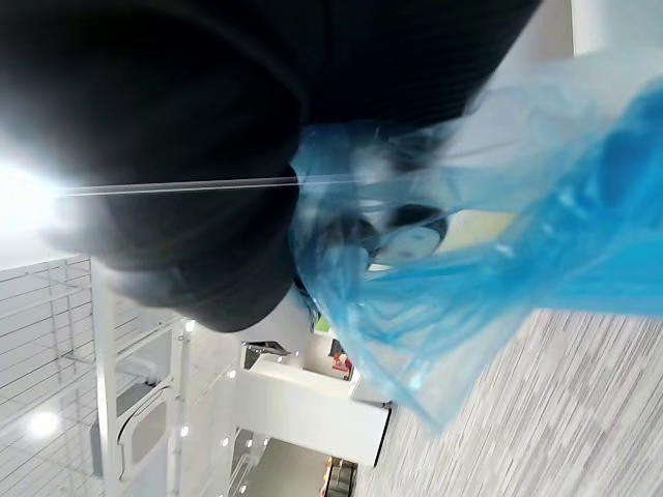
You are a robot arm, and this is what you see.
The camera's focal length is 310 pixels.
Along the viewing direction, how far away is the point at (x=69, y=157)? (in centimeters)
11.9 centimeters
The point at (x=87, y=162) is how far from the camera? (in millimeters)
121 millimeters
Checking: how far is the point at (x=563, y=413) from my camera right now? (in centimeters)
109.0 centimeters
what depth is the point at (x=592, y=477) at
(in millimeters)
918 millimeters
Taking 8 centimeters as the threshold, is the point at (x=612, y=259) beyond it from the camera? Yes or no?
yes
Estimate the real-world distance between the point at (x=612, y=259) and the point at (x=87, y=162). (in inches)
10.4 inches
